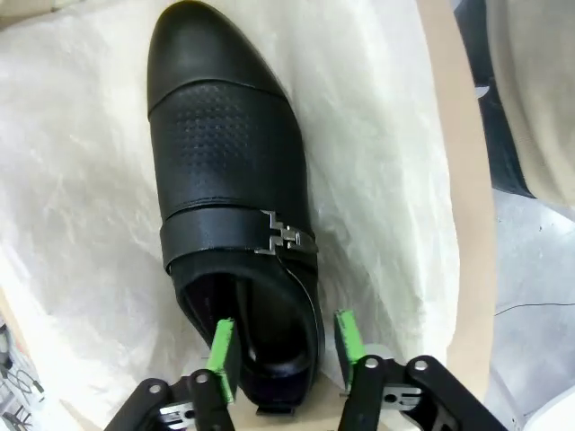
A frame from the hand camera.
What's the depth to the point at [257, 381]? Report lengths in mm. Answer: 188 mm.
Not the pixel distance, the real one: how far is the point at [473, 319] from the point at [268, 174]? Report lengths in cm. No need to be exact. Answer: 24 cm.
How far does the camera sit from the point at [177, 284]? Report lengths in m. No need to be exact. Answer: 0.16 m.
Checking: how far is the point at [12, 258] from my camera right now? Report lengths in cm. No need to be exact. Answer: 14 cm.
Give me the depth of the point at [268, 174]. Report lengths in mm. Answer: 177 mm.
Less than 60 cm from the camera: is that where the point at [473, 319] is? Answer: Yes.
